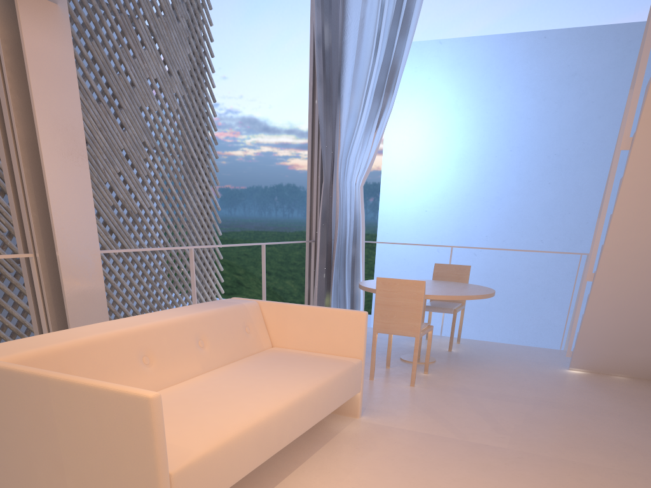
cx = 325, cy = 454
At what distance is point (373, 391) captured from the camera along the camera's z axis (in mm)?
2039

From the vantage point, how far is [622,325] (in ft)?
6.65

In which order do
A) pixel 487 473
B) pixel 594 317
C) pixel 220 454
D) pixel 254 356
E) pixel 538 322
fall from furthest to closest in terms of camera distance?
pixel 538 322 → pixel 594 317 → pixel 254 356 → pixel 487 473 → pixel 220 454

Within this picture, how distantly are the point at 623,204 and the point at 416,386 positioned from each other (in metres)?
0.90

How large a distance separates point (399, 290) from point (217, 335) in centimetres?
81

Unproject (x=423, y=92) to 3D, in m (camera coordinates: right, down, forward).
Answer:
(1.47, -5.47, 7.91)

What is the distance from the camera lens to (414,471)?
1395 mm

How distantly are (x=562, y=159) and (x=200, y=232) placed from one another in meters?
5.67

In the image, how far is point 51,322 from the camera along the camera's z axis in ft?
5.08

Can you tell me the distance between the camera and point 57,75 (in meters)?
1.34

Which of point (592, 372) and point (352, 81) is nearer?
point (592, 372)

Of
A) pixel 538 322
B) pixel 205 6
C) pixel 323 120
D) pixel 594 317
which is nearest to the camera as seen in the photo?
pixel 594 317

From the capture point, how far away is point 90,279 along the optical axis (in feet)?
5.09

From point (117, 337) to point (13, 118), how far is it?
68 centimetres

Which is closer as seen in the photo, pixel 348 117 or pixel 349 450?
pixel 349 450

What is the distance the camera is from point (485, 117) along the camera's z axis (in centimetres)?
770

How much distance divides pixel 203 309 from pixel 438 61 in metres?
8.40

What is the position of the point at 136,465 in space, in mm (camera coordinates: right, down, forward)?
(-316, 19, 874)

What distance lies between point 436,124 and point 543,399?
7.73 meters

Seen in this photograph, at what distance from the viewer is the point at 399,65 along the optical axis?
2.56 meters

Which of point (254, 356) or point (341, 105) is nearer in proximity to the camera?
point (254, 356)

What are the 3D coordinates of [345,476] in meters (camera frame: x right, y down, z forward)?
(0.05, 0.06, 1.36)

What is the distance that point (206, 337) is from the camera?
1.48m
